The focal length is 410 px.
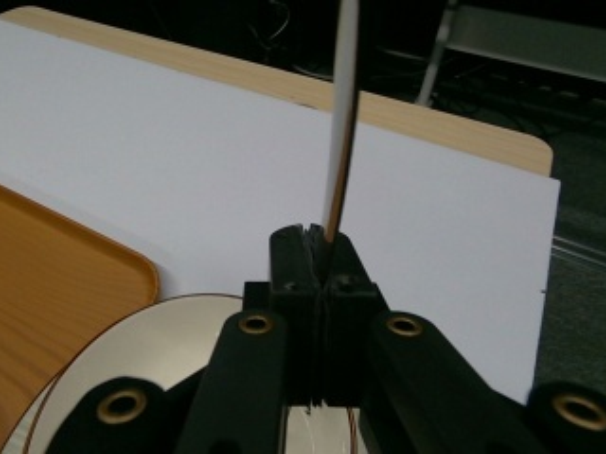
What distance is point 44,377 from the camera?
0.216 metres

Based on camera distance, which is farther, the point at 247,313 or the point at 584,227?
the point at 584,227

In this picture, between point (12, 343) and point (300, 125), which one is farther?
point (300, 125)

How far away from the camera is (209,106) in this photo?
0.420 meters

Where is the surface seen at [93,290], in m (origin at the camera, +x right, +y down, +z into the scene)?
(-0.137, 0.041, 0.257)

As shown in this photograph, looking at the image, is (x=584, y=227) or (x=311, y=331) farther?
(x=584, y=227)

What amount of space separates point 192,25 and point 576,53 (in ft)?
4.176

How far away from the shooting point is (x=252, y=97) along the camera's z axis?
1.427ft

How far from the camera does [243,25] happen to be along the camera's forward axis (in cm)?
149.3

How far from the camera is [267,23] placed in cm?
167.6

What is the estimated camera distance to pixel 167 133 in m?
0.384

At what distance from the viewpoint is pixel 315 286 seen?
80 millimetres

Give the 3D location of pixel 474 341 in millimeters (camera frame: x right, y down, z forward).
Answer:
(103, 69, 259)

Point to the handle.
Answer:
(338, 123)

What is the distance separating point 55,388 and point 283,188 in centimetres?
22.8

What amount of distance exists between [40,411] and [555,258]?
4.728 feet

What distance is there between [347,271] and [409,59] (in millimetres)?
2238

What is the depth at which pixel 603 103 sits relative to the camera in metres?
1.917
